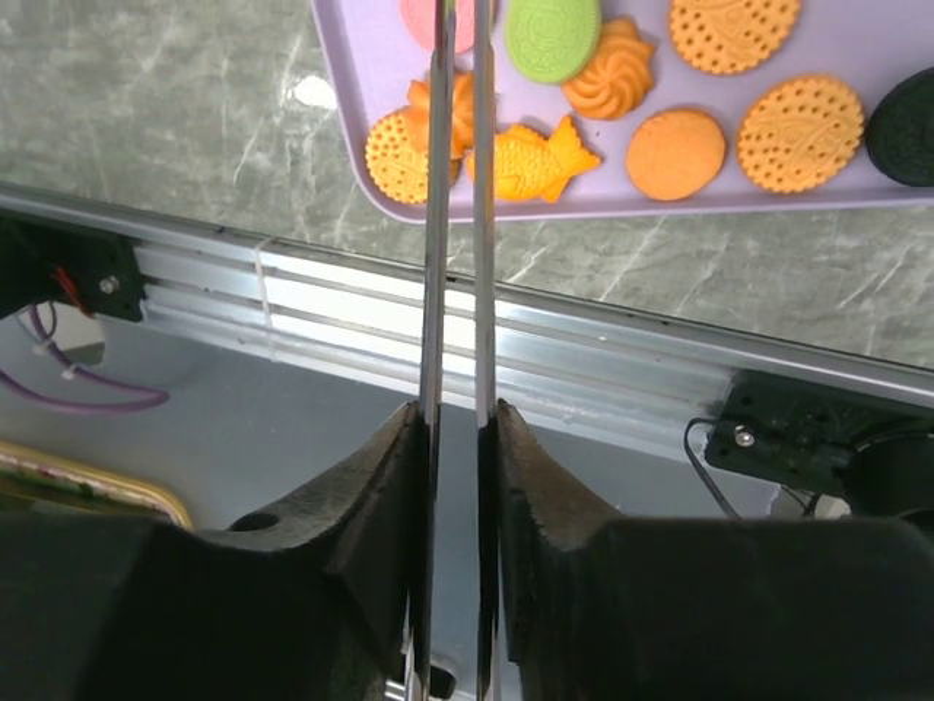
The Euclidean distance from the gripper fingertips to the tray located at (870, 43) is 22.7 centimeters.
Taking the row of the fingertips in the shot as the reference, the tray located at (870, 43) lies above it.
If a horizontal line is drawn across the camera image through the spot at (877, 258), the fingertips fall below it.
